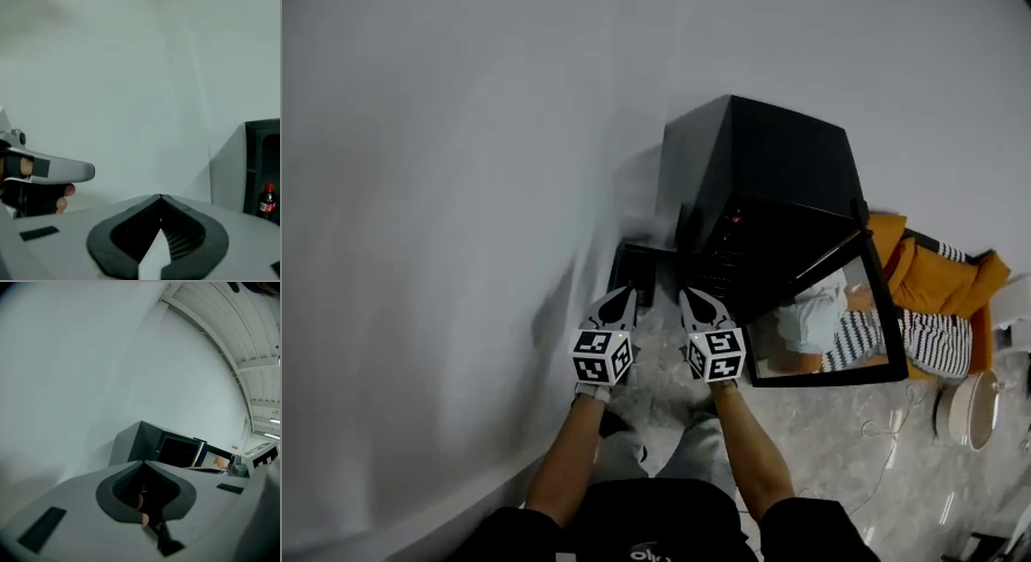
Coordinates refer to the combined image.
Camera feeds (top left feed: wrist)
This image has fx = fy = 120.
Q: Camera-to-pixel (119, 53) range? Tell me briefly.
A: The depth is 404 millimeters.
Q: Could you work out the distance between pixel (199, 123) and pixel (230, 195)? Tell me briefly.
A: approx 457 millimeters
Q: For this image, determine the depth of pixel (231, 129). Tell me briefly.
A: 462 millimeters, roughly.
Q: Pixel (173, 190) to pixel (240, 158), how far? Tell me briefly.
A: Somewhere around 395 millimeters.
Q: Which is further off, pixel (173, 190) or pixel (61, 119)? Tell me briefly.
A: Pixel (173, 190) is the more distant one.
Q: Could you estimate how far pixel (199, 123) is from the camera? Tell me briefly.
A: 531 millimeters or so.
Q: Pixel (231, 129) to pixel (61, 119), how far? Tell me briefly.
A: That's roughly 680 millimeters.
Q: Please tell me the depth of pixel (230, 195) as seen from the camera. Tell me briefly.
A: The depth is 498 millimeters.
